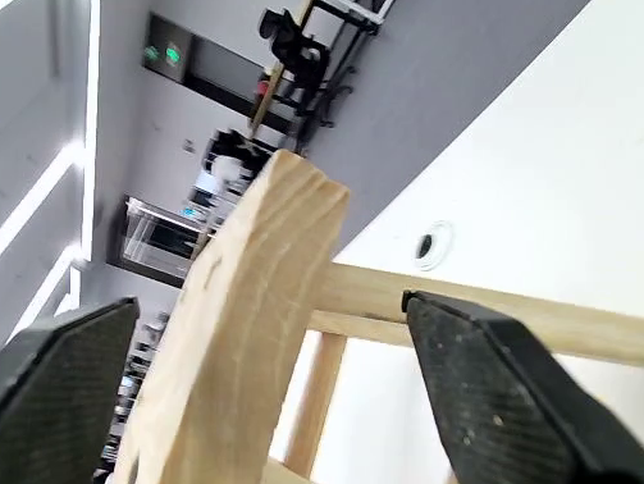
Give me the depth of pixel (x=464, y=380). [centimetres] 8 cm
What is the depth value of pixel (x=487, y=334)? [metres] 0.07 m
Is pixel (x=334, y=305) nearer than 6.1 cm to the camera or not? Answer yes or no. no
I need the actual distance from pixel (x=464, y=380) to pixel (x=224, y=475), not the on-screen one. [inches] 2 in
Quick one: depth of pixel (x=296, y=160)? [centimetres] 13 cm
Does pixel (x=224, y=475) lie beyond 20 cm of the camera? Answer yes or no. no
